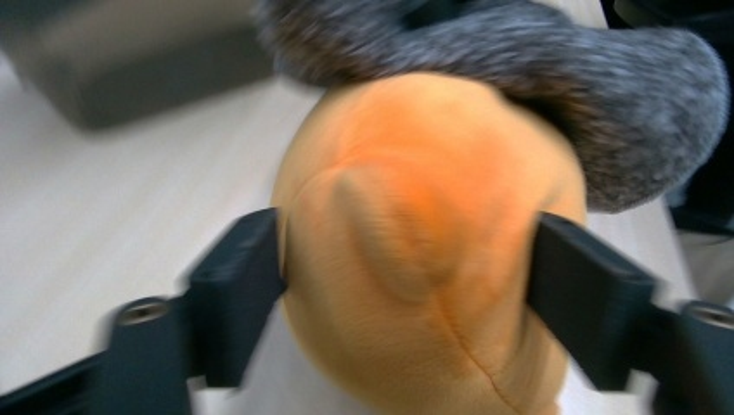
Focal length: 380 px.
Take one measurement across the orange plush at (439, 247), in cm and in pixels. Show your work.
True size ≈ 6.2 cm
Edge pixels: (281, 226), (528, 259)
Size in pixels = sqrt((528 - 281)^2 + (259 - 226)^2) = 249 px
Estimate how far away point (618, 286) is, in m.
0.063
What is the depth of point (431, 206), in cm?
8.3
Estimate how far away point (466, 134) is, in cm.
8.8
